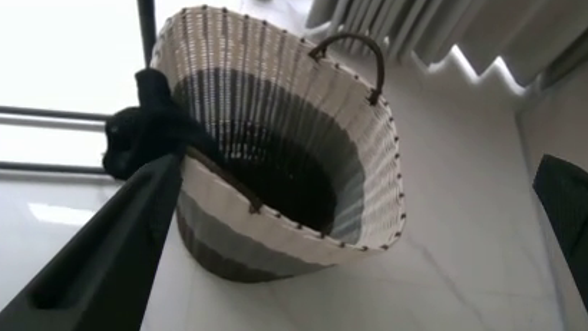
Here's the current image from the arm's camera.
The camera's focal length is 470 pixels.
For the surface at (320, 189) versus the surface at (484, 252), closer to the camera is the surface at (320, 189).
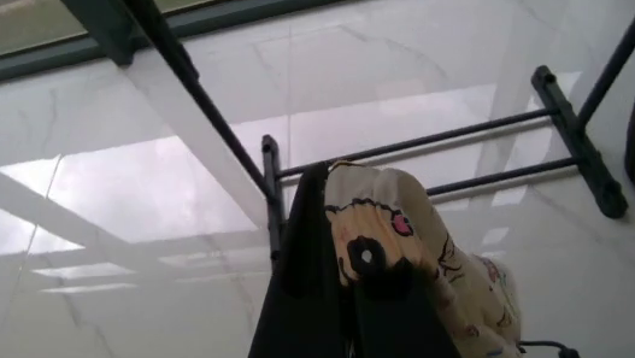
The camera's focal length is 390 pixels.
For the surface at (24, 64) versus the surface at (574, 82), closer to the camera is the surface at (574, 82).
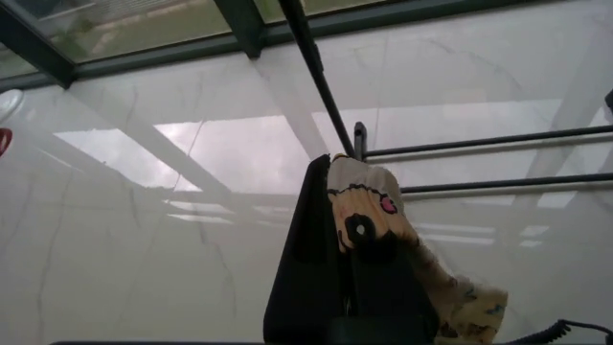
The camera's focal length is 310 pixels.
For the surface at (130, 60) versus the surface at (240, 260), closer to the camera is the surface at (240, 260).
